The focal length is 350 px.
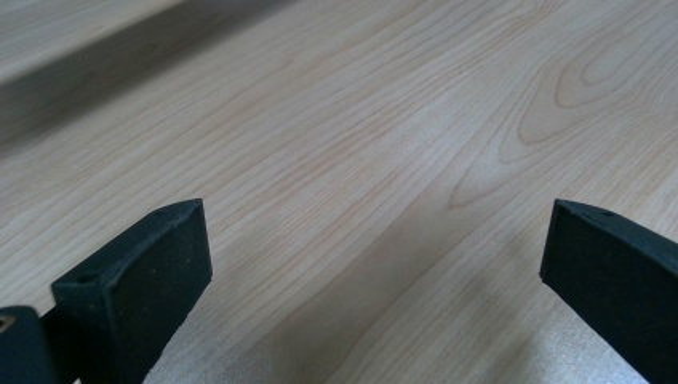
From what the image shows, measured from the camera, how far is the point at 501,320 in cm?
14.1

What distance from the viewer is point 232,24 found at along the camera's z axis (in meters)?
0.30

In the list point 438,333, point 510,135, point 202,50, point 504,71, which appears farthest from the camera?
point 202,50

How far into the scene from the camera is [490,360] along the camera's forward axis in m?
0.13

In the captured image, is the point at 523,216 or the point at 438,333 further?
the point at 523,216

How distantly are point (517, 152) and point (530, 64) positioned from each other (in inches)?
3.35

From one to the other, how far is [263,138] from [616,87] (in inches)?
8.79

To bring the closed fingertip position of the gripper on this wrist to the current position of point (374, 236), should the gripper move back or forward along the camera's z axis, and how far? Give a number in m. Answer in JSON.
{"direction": "forward", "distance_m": 0.056}

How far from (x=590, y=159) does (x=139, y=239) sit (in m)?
0.21

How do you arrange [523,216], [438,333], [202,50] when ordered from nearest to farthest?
[438,333]
[523,216]
[202,50]

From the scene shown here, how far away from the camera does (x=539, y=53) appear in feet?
0.80

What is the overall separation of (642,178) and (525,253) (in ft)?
0.26

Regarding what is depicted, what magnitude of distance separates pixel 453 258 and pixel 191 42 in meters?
0.27

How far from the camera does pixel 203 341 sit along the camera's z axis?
0.477 feet

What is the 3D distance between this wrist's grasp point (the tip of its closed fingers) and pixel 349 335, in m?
0.06

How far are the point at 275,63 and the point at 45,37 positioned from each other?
234 millimetres

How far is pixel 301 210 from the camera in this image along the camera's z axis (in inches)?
7.13

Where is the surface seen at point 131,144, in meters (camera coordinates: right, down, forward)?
(-0.133, -0.031, 0.221)

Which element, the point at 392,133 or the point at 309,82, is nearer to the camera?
the point at 392,133

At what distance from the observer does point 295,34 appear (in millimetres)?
285

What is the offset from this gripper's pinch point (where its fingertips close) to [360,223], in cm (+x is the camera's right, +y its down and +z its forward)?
(0.1, 0.8, 6.0)

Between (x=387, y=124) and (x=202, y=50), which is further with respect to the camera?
(x=202, y=50)

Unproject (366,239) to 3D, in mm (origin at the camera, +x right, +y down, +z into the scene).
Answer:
(13, 23, 168)

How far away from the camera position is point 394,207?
0.18 metres

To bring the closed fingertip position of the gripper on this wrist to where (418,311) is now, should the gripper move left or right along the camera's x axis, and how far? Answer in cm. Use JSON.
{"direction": "right", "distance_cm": 2.4}

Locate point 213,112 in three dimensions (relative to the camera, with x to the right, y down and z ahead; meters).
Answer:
(-0.085, -0.054, 0.233)

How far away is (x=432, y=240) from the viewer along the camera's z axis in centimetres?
16.5
